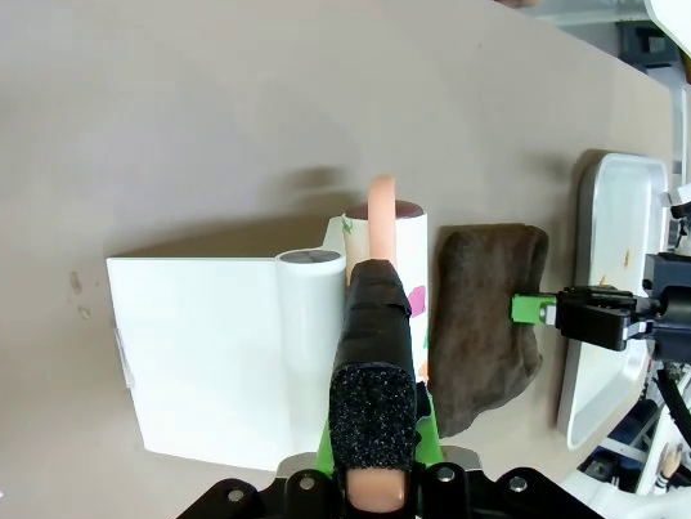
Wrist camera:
Operator: From where this photo was taken, how far away is pixel x=480, y=353? Use a full sentence.
Robot: The camera sees pixel x=480, y=353 at a depth of 360 mm.
Operator: What's the camera's distance to pixel x=447, y=238? Use a full sentence.
Robot: Relative to the camera, pixel x=447, y=238 sits at a depth of 330 mm.
Operator: i need the depth for pixel x=353, y=200
Use a full sentence.
Robot: Along the camera's viewing axis, pixel x=353, y=200 is 274 mm out.
Operator: Would you say pixel x=304, y=271 or pixel x=363, y=417 is farther from the camera? Use a full sentence.
Robot: As for pixel x=304, y=271 and pixel x=363, y=417, the farther away is pixel x=304, y=271.
Operator: Find the depth of pixel x=578, y=407. Use a full sentence.
Robot: In camera coordinates, pixel x=578, y=407 has a depth of 555 mm.
Operator: How far apart, point to point, are pixel x=52, y=309 and pixel x=304, y=271? Use a full sentence.
Robot: Pixel x=52, y=309 and pixel x=304, y=271 are 121 mm apart.
Operator: What's the depth of pixel x=52, y=309 in this frame? Use a full sentence.
Robot: Pixel x=52, y=309 is at a depth of 181 mm.
